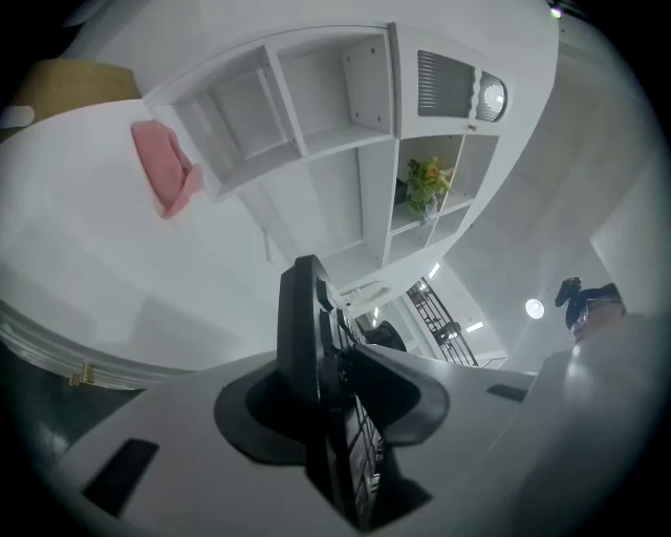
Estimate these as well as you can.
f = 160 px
- 3D dist pixel (242, 261) to pixel (228, 306): 162 millimeters
- pixel (255, 213) z distance from camera: 615 millimeters
- pixel (242, 261) vs pixel (295, 380) closest: pixel (295, 380)
- pixel (217, 305) depth value: 250 millimeters
